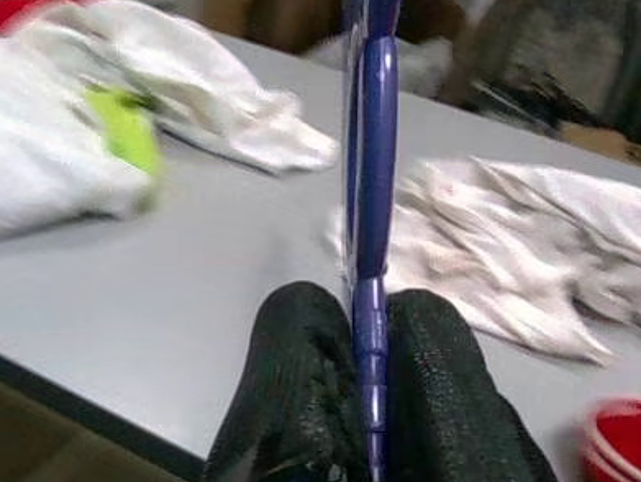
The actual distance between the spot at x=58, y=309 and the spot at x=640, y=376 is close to 321 mm.
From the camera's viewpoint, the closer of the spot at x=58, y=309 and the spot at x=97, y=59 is the spot at x=58, y=309.
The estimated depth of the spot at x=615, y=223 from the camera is 426 mm.
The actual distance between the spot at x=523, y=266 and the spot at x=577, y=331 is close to 51 mm.
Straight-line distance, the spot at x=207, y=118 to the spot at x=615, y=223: 315 mm.
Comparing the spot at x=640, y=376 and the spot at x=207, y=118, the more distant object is the spot at x=207, y=118.
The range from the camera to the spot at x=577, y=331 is 382 mm.
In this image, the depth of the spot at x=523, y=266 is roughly 409 mm.
